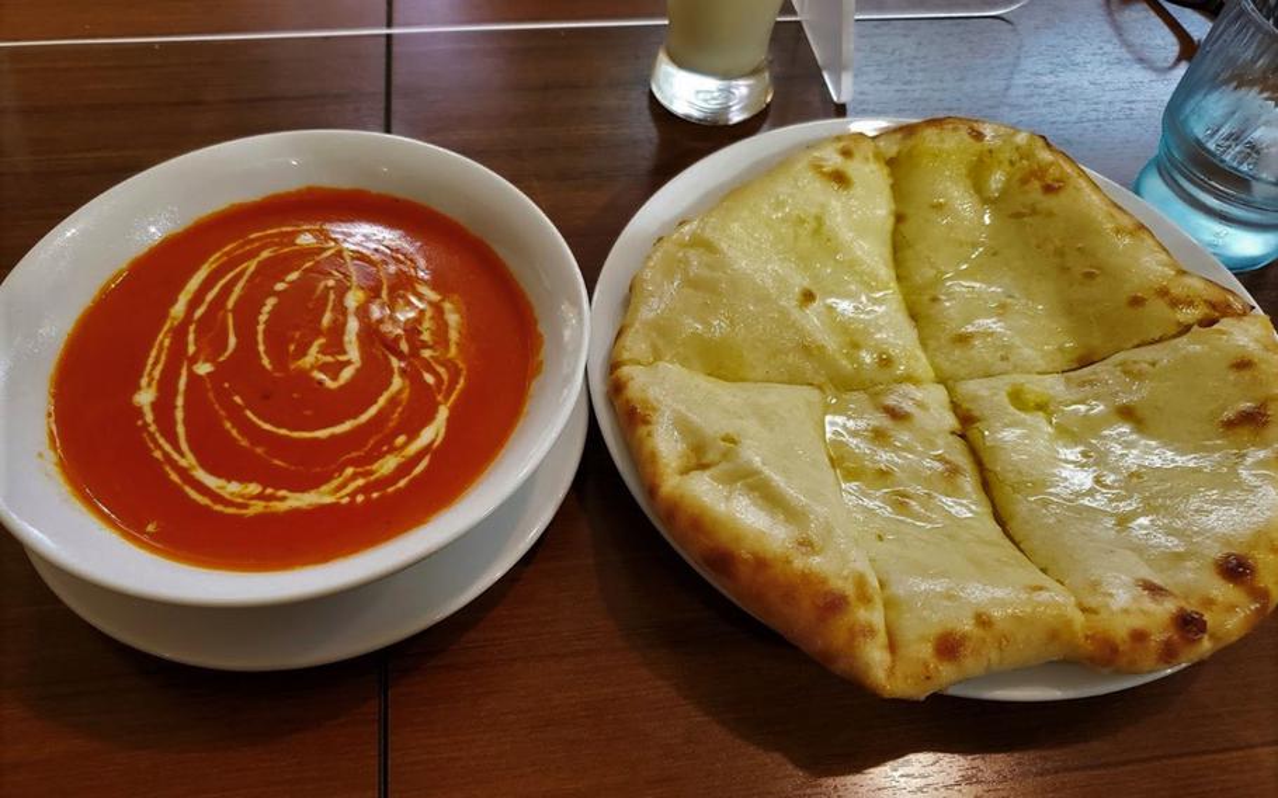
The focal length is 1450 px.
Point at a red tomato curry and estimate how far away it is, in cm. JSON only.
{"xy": [294, 378], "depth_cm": 48.9}
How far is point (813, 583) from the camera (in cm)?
46.4
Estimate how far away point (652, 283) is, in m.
0.545
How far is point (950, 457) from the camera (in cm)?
52.1
